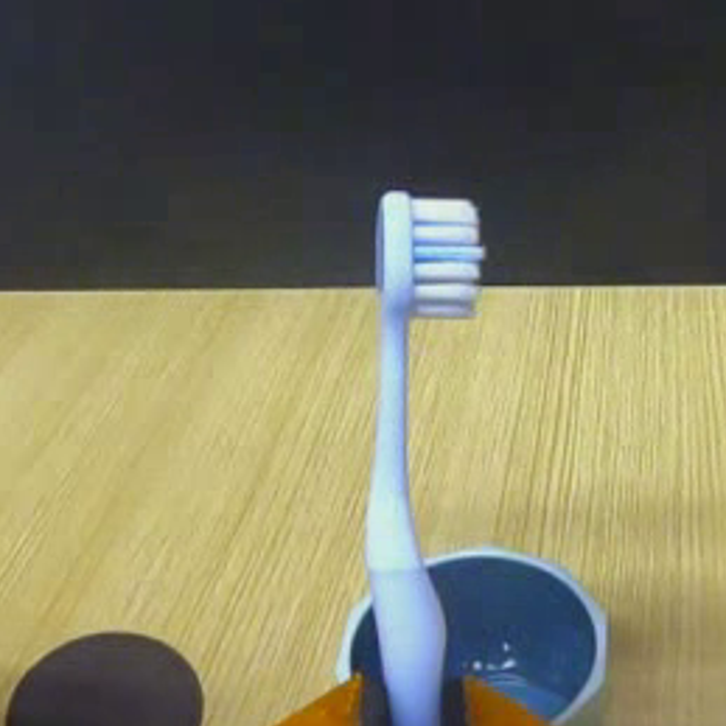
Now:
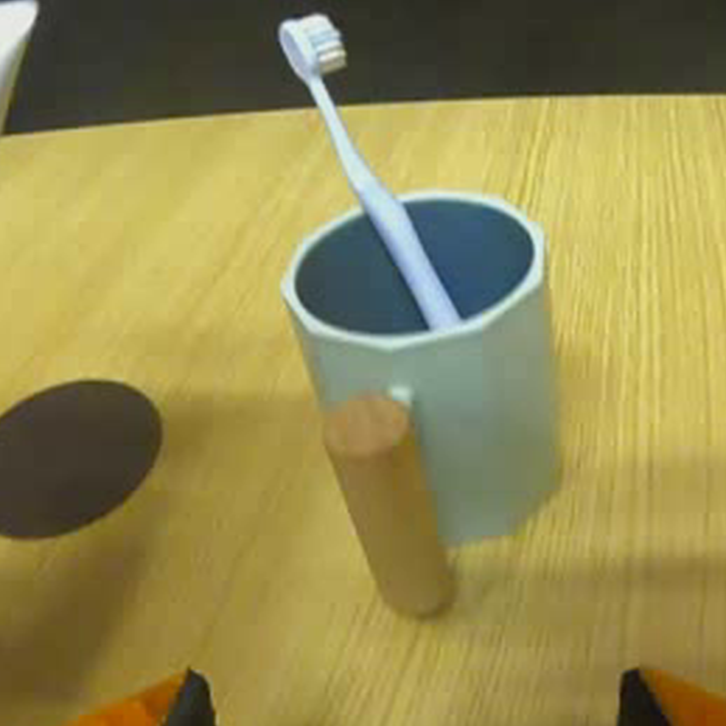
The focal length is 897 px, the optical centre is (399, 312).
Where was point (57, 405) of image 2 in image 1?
[88, 659]
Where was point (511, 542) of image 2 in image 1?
out of view
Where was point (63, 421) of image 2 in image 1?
[97, 680]
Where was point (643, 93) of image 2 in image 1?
[681, 284]
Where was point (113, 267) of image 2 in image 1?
[135, 488]
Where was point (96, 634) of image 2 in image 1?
out of view
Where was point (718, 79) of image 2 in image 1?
out of view
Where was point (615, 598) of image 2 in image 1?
out of view
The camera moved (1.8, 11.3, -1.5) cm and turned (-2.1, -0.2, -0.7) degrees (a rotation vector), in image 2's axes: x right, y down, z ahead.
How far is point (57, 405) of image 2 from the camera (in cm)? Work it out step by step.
Same point in image 1: (88, 659)
Lens distortion: too large to triangulate
Depth by eye: about 39.0 cm
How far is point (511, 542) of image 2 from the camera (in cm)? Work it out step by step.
Same point in image 1: out of view, so can't triangulate
Depth by eye: about 28.5 cm
